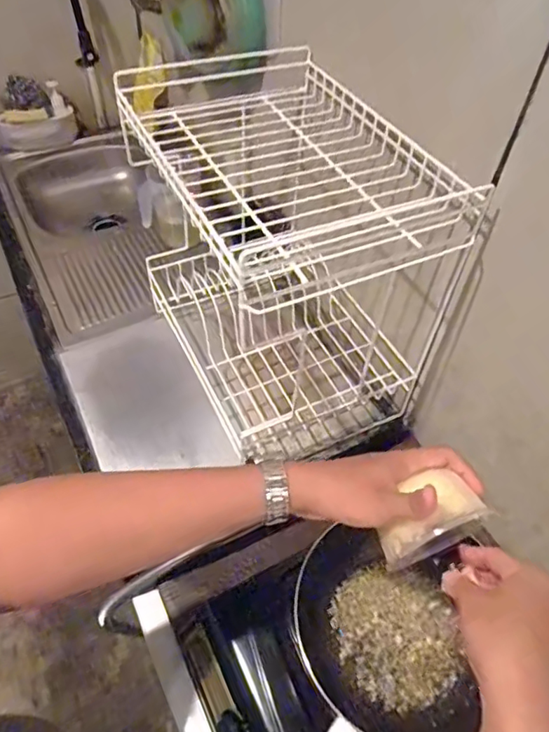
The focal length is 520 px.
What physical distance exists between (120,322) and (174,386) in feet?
0.602

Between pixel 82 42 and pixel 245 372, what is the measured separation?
1.022 meters

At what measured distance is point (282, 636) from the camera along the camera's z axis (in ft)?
2.094

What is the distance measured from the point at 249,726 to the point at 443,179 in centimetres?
67.1

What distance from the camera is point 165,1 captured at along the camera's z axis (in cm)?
94.1

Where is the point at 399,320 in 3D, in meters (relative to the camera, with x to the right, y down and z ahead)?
(0.198, -0.072, 0.833)

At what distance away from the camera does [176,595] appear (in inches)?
30.65

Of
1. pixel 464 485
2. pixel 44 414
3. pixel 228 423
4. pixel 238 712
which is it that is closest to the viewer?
pixel 464 485

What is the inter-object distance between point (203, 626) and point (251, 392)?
0.358 m

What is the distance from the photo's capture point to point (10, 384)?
6.603ft

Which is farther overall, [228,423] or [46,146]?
[46,146]

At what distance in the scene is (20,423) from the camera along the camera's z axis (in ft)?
6.818

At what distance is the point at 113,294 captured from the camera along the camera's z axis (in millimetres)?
1258

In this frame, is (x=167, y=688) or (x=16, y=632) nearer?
(x=167, y=688)

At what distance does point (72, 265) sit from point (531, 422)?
1.009 meters

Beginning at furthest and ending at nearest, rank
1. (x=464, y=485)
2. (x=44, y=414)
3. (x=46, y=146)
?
1. (x=44, y=414)
2. (x=46, y=146)
3. (x=464, y=485)

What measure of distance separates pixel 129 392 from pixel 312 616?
508 millimetres

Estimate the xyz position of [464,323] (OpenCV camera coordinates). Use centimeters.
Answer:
(25.6, -5.7, 70.9)

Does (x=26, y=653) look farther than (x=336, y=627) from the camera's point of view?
Yes

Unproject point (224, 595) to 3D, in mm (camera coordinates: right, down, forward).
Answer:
(-66, 298, 680)

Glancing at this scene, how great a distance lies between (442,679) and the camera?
0.582 m

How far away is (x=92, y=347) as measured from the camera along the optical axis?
95.9 centimetres

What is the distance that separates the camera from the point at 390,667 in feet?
1.944
